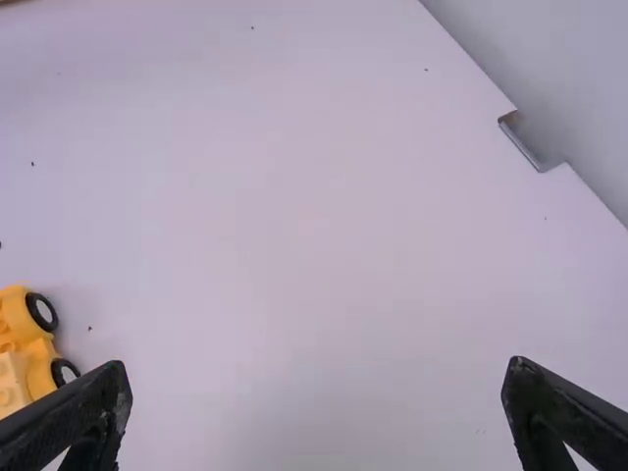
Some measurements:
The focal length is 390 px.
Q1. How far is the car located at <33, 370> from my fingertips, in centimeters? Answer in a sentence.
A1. The distance from the fingertips to the car located at <33, 370> is 20.6 centimeters.

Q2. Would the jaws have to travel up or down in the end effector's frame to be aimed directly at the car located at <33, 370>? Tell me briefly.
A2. Move down.

